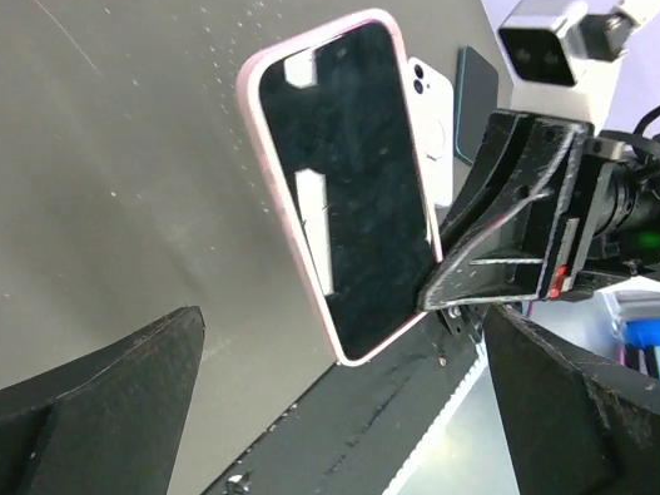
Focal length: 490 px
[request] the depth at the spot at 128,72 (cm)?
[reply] I'd estimate 32.4 cm.
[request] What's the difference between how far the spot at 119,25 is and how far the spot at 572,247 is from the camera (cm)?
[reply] Around 5.2 cm deeper.
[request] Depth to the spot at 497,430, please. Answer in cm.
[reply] The spot at 497,430 sits about 52.1 cm away.
